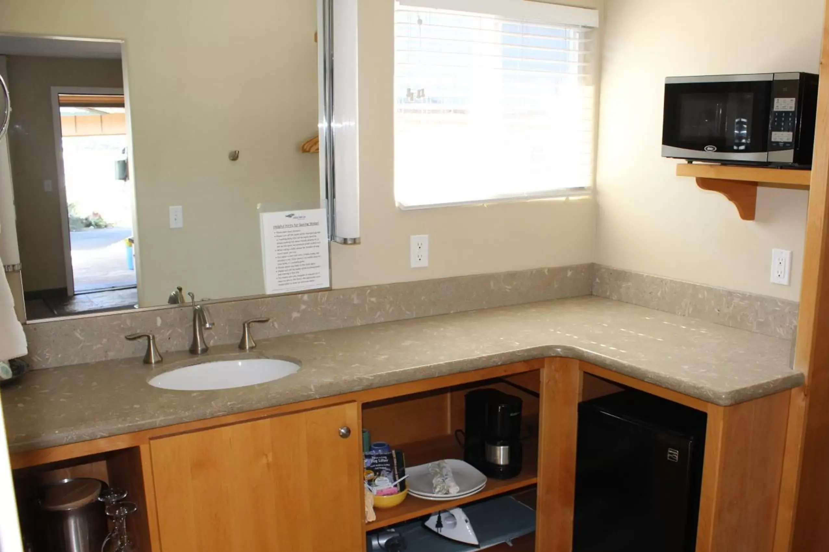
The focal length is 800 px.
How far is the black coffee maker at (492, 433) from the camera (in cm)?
264.1
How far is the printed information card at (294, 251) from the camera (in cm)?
254.7
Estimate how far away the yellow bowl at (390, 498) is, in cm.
239.6
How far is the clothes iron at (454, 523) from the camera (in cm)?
272.3
